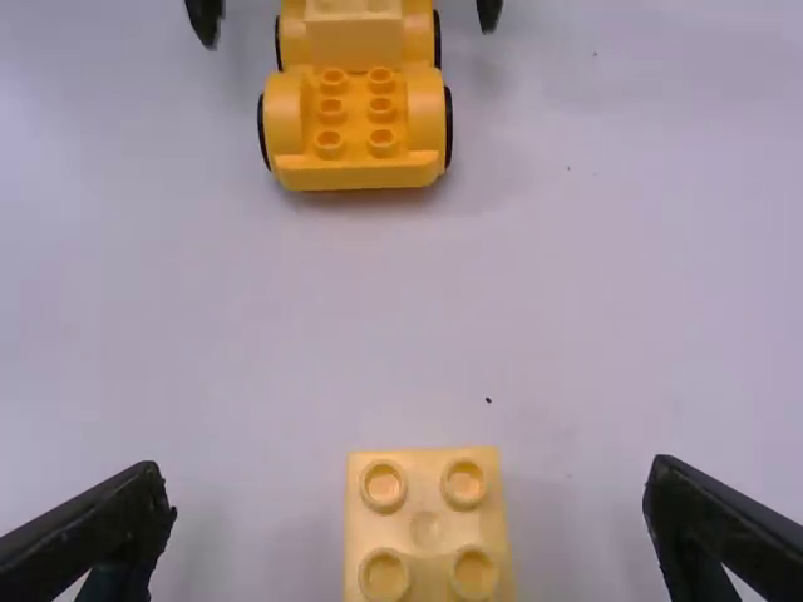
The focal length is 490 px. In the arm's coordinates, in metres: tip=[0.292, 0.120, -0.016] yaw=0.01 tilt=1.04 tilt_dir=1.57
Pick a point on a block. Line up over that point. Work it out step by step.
Block: pixel (427, 533)
Going straight down, the gripper lands at: (406, 492)
Error right in the picture ≈ 0.004 m
Error up in the picture ≈ -0.008 m
Picture right, in the arm's axes = (cos(yaw), sin(yaw)) = (cos(0.01), sin(0.01)) = (1.000, 0.010)
Picture up, in the arm's axes = (-sin(yaw), cos(yaw)) = (-0.010, 1.000)
Move = error right * picture right + error up * picture up = 0.004 * (1.000, 0.010) + (-0.008) * (-0.010, 1.000) = (0.004, -0.008) m
Goal = tip + move = (0.292, 0.120) + (0.004, -0.008) = (0.296, 0.112) m
Distance to move = sqrt(0.004^2 + (-0.008)^2) = 0.009 m
Lined up already (within 0.02 m)? 0.009 < 0.02, so yes
